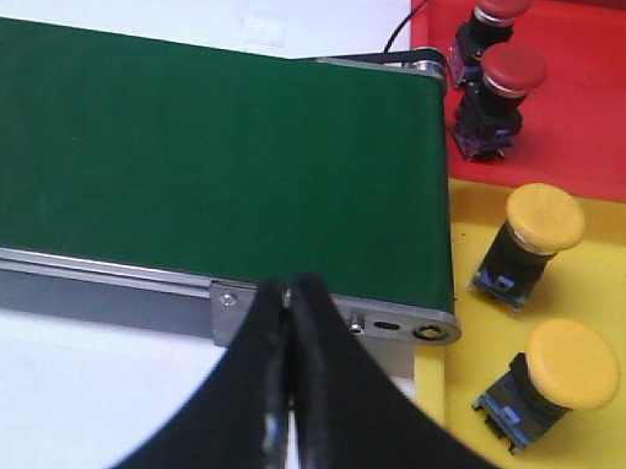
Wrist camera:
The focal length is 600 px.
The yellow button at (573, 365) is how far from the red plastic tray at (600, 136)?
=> 0.233 meters
